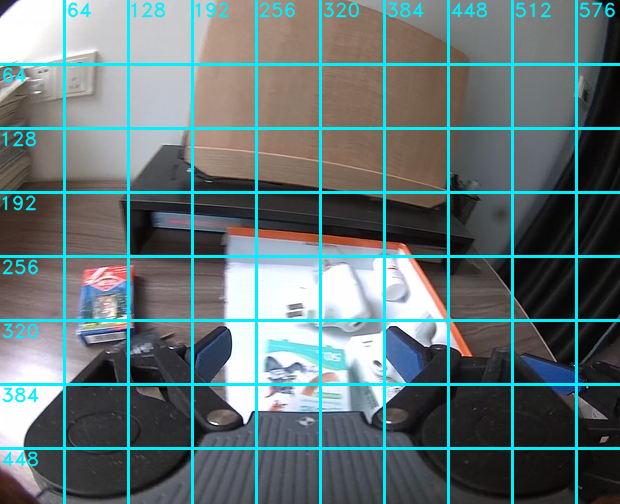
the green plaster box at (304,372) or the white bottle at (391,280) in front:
the green plaster box
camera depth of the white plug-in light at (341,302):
10.7 inches
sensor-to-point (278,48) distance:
11.1 inches
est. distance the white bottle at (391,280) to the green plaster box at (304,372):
6.8 inches
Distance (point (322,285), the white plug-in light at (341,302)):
1.0 inches
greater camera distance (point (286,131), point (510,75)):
point (510,75)
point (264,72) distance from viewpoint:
11.6 inches
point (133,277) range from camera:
11.3 inches
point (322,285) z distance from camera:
11.2 inches
